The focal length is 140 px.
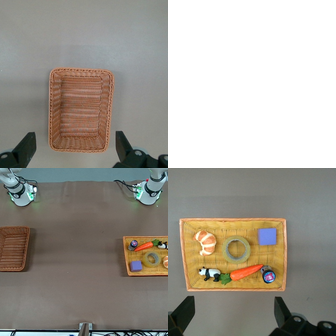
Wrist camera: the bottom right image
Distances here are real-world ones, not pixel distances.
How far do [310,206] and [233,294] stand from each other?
19.62 inches

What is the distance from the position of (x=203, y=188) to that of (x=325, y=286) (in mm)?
671

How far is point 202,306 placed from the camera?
1.978 ft

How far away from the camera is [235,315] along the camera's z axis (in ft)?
2.036

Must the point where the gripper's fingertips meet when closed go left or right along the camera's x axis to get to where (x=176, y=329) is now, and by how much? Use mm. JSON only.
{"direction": "left", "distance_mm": 29}

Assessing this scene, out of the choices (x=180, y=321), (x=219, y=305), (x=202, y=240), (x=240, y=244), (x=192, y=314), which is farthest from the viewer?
(x=219, y=305)

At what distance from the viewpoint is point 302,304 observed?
63.5 centimetres

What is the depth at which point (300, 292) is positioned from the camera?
0.625 m

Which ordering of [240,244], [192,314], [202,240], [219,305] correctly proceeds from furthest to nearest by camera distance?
1. [219,305]
2. [240,244]
3. [202,240]
4. [192,314]

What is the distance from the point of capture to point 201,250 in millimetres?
532

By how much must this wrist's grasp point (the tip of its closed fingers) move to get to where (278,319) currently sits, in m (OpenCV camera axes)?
(0.047, 0.001, -0.030)

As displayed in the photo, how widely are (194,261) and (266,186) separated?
0.425 meters

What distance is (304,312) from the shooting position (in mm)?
641

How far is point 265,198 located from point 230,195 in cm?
14.2

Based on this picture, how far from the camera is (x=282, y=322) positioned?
0.118 m

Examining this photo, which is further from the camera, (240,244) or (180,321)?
(240,244)

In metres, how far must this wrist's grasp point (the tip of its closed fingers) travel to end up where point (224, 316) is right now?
0.523

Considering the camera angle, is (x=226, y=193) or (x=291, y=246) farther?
(x=291, y=246)

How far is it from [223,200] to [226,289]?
1.167 feet

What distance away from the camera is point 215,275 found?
549 millimetres

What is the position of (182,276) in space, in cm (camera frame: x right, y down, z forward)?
(-30.7, 10.7, 57.5)

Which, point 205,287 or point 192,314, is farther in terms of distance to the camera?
point 205,287

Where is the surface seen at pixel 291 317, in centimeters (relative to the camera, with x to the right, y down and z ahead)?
(3.3, 5.5, 11.5)

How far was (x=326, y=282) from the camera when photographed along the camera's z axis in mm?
626

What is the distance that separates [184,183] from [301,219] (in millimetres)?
496

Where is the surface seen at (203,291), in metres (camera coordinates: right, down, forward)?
(-0.220, 0.179, 0.593)

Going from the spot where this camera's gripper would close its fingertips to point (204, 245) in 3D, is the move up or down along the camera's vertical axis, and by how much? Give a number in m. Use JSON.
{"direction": "up", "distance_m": 0.091}
